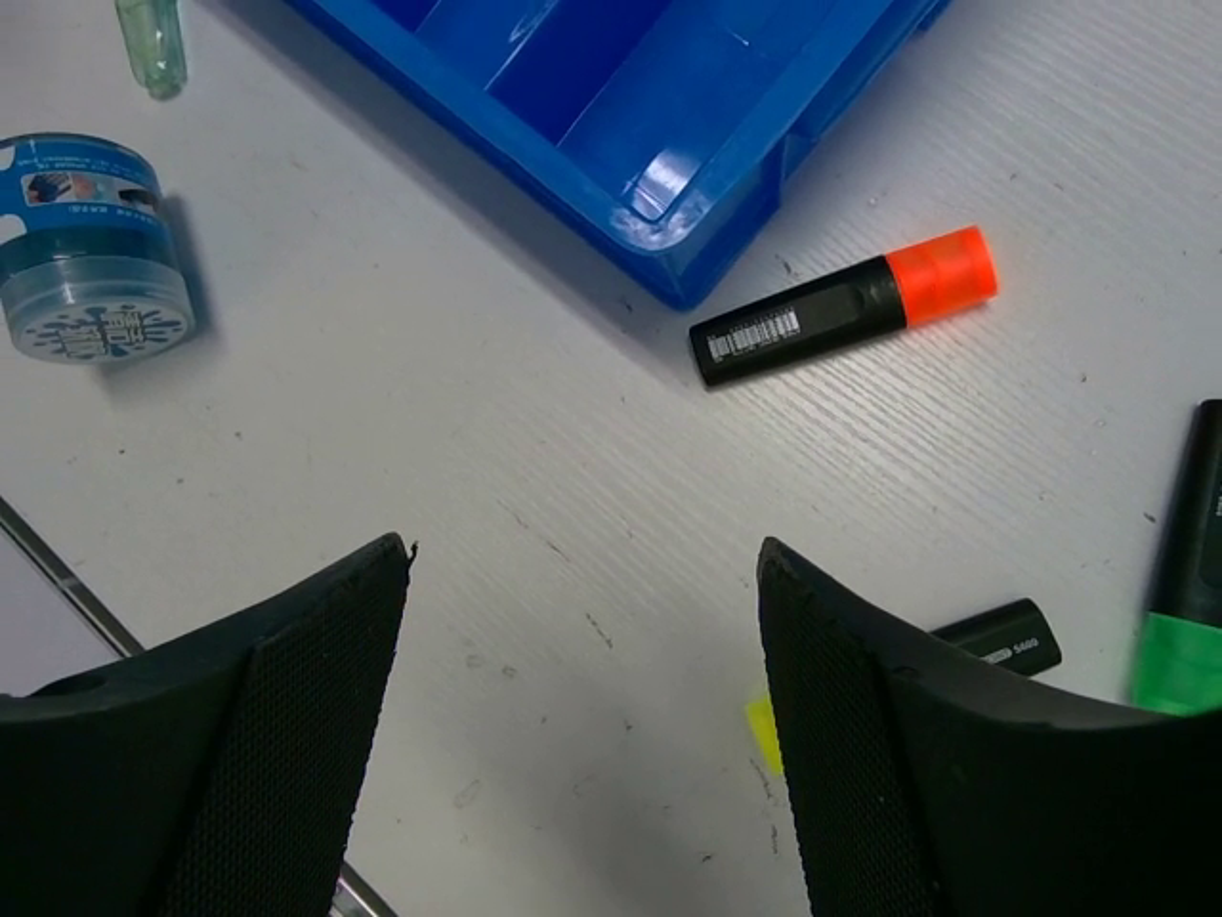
1. Give me the width of the orange-capped highlighter @ (919, 285), please. (Unit: millimetres)
25 millimetres
2. Tell me the actual length of the orange-capped highlighter @ (919, 285).
a: 105 millimetres
b: 61 millimetres
a
3. How far does the blue tray @ (655, 119) lie from the point of view of this shot?
a: 623 millimetres
b: 1350 millimetres
c: 287 millimetres
c
